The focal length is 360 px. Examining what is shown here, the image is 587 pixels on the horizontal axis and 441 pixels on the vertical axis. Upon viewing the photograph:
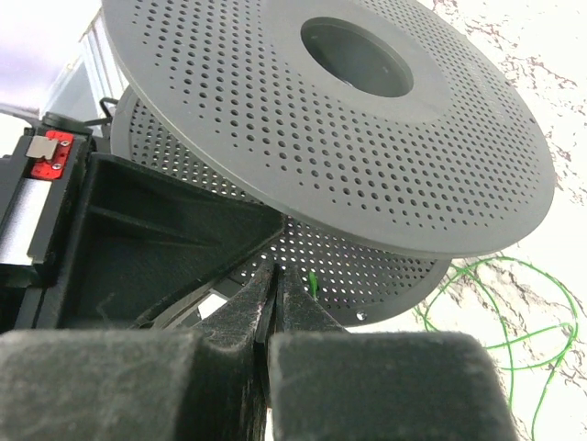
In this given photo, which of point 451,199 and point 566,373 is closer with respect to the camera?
point 451,199

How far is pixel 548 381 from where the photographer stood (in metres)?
0.243

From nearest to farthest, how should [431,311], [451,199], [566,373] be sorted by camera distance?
[451,199], [566,373], [431,311]

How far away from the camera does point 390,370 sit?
1.23 inches

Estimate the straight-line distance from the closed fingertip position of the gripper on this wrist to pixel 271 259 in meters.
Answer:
0.010

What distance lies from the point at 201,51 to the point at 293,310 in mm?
83

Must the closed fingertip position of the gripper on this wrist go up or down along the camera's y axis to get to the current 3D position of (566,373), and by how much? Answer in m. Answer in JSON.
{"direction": "down", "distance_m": 0.081}

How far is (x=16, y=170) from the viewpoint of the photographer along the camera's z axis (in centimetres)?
10.2

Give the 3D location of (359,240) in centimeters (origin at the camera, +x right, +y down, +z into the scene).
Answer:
(1.6, 0.4, 9.4)

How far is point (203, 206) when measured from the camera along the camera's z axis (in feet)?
0.482

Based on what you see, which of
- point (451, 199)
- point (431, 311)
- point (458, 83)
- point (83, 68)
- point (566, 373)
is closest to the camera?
point (451, 199)

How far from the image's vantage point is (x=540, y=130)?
0.168 metres

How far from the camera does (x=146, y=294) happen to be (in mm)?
117

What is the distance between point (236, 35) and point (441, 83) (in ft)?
0.307

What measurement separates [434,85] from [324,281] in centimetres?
9.8

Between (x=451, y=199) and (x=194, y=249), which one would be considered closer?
(x=451, y=199)

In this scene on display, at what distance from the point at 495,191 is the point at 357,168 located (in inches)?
2.21

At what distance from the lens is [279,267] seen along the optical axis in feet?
0.480

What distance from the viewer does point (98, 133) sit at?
0.559m

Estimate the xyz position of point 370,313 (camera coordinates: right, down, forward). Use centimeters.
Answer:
(3.2, 3.9, 15.5)

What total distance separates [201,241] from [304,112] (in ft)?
0.202

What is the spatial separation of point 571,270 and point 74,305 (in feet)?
0.930

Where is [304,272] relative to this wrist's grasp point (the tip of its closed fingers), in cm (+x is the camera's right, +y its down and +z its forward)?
(1.0, 0.2, 0.8)

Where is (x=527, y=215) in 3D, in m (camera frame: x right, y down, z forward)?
(0.082, -0.003, 0.126)

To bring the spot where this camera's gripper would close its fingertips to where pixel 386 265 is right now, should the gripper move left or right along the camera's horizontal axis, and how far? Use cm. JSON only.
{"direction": "right", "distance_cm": 4.9}

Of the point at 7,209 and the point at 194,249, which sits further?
the point at 194,249

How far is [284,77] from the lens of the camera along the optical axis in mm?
119
